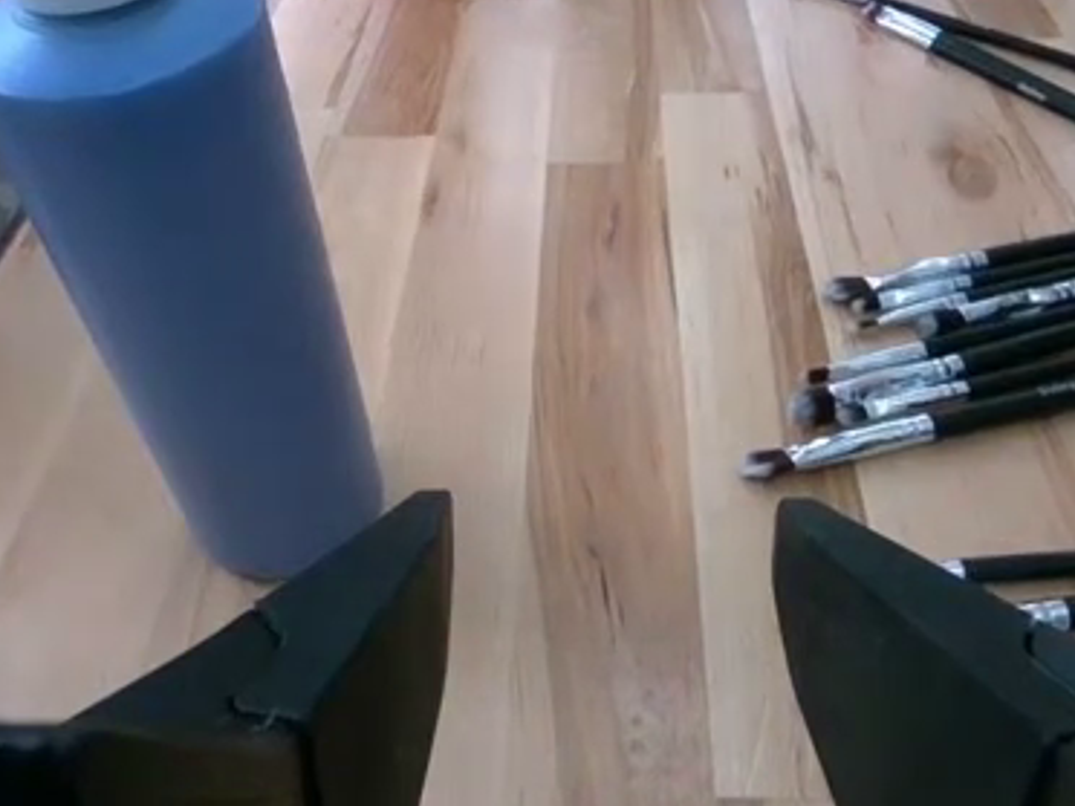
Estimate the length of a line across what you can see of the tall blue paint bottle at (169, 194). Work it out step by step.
True size ~ 4.7 cm
Opposite edges: (50, 256), (295, 131)
Size in pixels = sqrt((295 - 50)**2 + (256 - 131)**2) = 275 px
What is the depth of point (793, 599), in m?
0.099
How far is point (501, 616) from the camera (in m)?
0.226
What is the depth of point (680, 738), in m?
0.204
